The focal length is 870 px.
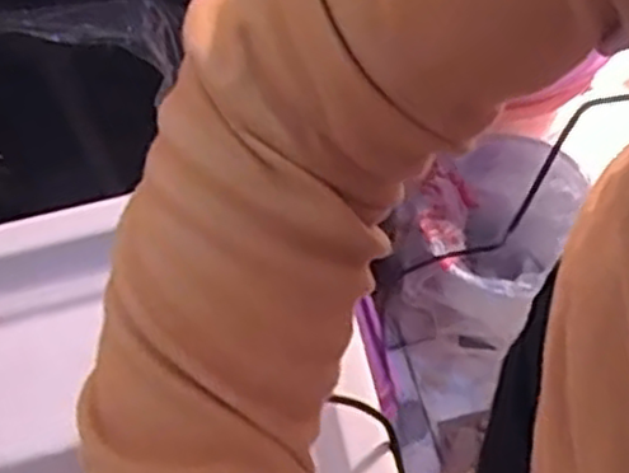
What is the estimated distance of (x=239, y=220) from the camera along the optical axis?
274 millimetres

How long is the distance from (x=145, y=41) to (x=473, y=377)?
86.0cm

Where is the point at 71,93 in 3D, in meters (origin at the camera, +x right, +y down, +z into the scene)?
(-0.218, -0.129, 0.770)

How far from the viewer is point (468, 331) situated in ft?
4.102

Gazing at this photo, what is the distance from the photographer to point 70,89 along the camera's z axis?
761mm

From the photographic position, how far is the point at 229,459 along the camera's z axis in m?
0.282

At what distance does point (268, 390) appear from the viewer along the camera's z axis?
288mm

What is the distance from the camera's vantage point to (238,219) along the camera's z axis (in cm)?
27.4

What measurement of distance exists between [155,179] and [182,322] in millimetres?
51

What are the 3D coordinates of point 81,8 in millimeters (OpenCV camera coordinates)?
(-185, -182, 676)

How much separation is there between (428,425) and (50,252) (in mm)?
861

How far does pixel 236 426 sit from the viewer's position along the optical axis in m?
0.283

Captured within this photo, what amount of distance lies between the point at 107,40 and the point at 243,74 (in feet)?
1.451

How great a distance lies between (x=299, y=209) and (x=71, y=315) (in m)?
0.355

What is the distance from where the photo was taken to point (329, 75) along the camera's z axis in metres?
0.248

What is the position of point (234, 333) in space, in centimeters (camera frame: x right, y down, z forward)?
(-2.5, 3.0, 27.9)

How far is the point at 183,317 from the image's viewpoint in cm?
27.9
